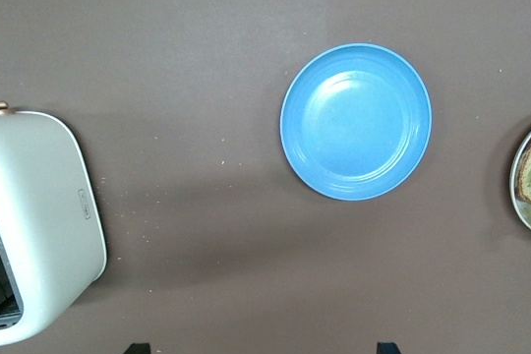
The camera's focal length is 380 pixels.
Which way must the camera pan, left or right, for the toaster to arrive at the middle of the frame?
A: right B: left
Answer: B
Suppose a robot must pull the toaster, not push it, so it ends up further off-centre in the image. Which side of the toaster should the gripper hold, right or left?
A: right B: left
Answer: B
